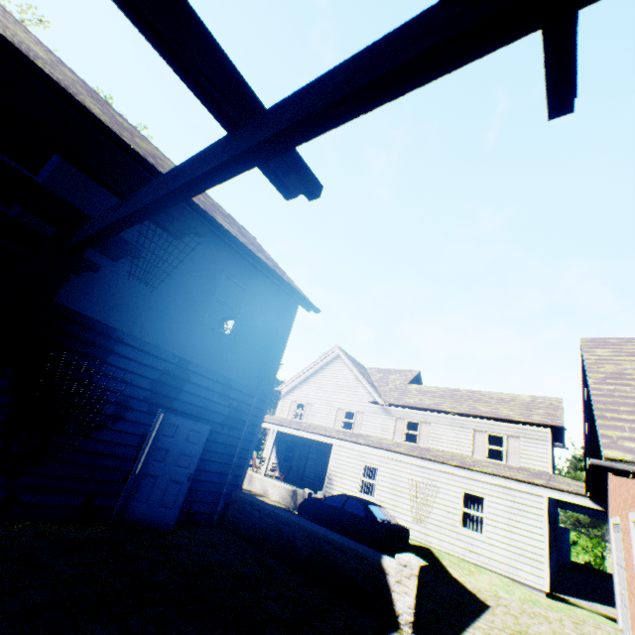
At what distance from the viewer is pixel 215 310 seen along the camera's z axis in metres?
13.8

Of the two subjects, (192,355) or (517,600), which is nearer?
(192,355)

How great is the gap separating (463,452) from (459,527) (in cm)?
621

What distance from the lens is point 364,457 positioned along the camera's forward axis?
17.3 meters

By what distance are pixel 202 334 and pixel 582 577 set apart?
78.0ft

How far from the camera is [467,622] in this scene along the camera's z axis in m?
7.77

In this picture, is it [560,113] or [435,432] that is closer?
[560,113]

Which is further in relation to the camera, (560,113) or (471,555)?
(471,555)

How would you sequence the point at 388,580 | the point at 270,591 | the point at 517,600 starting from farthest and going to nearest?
the point at 517,600
the point at 388,580
the point at 270,591

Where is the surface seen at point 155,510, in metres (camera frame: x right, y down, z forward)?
(-3.42, 4.07, 6.69)

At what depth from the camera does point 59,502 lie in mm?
5703

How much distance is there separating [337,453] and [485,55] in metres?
19.7

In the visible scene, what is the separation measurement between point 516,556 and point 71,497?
15.0m

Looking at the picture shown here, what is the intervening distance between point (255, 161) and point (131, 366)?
715cm

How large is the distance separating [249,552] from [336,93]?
8449mm

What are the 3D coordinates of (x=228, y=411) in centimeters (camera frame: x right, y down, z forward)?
(-242, 255, 864)

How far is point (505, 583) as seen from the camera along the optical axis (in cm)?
1161

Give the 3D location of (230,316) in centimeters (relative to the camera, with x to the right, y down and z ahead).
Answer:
(-354, -6, 1293)

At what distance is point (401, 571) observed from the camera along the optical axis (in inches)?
224

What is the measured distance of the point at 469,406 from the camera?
20.7 meters

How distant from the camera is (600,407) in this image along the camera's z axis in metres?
6.12

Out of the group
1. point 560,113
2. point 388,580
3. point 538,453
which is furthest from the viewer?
point 538,453

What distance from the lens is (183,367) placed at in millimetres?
7656
